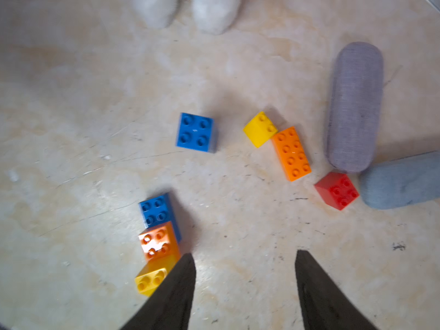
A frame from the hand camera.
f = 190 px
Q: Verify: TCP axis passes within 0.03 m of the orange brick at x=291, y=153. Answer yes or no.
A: No.
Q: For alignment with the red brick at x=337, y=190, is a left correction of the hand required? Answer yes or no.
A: No.
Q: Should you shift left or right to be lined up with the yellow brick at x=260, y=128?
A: Right.
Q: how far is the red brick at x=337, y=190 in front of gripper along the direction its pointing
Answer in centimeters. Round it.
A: 13 cm.
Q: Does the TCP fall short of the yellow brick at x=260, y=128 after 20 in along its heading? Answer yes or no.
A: No.
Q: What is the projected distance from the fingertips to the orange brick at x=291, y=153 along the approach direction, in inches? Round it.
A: 7 in.
